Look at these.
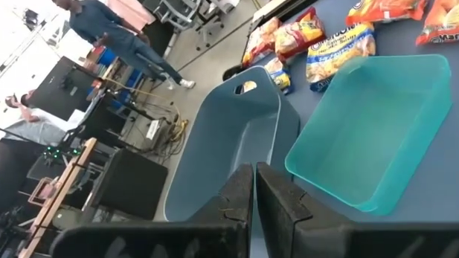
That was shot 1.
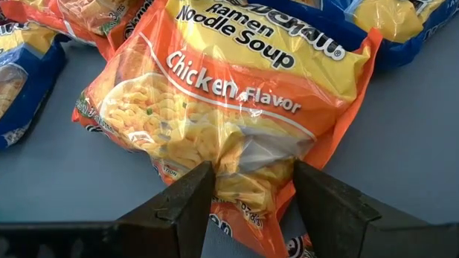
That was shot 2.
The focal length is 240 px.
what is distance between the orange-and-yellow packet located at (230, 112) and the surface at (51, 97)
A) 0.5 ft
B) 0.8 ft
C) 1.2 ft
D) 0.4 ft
A) 0.5 ft
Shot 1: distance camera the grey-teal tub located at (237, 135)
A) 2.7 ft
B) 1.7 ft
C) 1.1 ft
B) 1.7 ft
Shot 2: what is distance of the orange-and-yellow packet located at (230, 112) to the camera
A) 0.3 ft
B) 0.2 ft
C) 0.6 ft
A) 0.3 ft
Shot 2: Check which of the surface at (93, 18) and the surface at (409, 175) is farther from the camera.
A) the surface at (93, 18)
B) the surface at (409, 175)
A) the surface at (93, 18)
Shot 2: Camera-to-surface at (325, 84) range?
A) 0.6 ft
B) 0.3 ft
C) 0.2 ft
B) 0.3 ft
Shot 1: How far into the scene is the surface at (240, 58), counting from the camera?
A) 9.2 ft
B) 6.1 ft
A) 9.2 ft
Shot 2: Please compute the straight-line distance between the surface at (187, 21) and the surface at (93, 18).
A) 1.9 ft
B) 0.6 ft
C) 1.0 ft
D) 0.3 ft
D) 0.3 ft
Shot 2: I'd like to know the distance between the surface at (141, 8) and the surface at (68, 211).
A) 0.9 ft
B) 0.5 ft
B) 0.5 ft
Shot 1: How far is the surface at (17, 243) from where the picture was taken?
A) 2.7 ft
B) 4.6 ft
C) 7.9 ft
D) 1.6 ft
C) 7.9 ft
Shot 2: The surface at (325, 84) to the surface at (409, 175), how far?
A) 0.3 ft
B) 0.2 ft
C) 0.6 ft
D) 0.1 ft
B) 0.2 ft
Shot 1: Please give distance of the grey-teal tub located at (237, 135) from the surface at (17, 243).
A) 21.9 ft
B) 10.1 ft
B) 10.1 ft
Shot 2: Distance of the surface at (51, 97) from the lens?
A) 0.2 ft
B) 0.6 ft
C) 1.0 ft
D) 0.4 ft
B) 0.6 ft
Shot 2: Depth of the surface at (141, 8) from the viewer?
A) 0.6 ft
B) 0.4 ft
A) 0.6 ft
